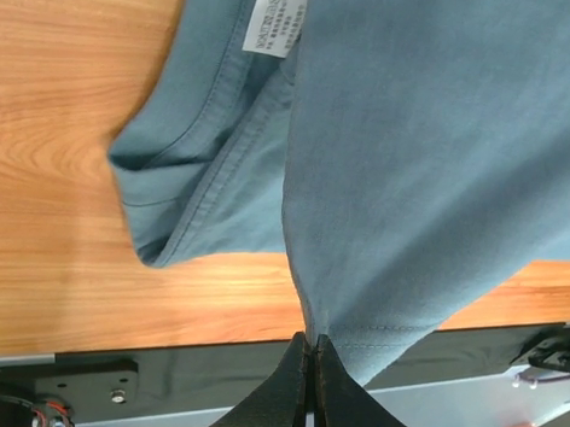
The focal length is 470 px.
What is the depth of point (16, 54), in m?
0.153
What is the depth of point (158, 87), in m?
0.171
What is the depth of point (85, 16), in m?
0.149
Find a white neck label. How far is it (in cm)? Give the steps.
Position in the image: (274, 19)
Endpoints: (251, 13), (301, 25)
Size in pixels = sqrt((301 - 251)^2 + (25 - 13)^2) = 51 px
Actual size ≈ 1.7 cm
Depth = focal length * actual size / size in pixels = 470 * 1.7 / 51 = 15.7 cm
